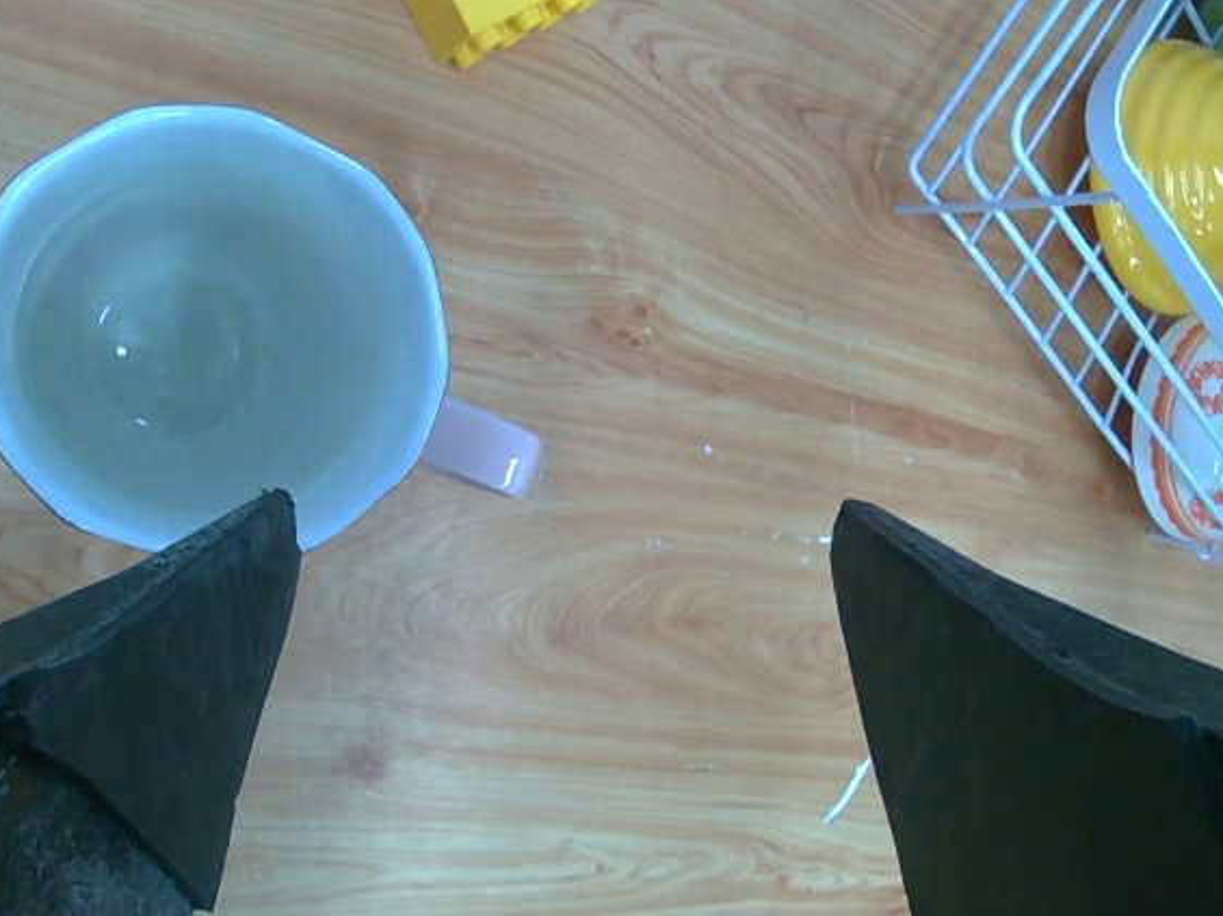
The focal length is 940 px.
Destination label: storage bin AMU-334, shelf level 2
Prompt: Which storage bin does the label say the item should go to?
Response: AMU-334

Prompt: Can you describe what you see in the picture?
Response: A pale cup with a pinkish handle sits on a wood-grain surface near a yellow toy-like block and a white wire rack holding dishes, with two dark gripper jaws in the foreground.

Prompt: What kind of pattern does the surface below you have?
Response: It has a light brown wood-grain pattern with swirling lines.

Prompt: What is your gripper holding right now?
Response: My gripper isn't holding anything; its jaws are open with nothing between them but the view of the tabletop.

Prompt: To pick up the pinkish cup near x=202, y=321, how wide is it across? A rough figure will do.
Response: ~3 inches.

